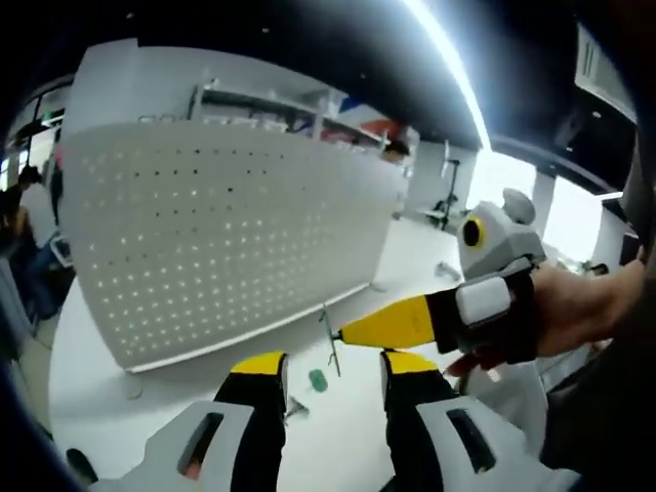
distance from camera to the spot at (x=416, y=292) in centimeters? Tell me briefly. -> I'd say 67.9 cm.
distance from camera to the white perforated mounting plate located at (x=226, y=235) in centimeters? Tell me briefly. -> I'd say 28.7 cm.
distance from camera to the spot at (x=305, y=99) in centimeters? Tell me briefly. -> I'd say 257.9 cm.
distance from camera to the spot at (x=377, y=213) in centimeters? Tell me briefly. -> I'd say 56.1 cm.
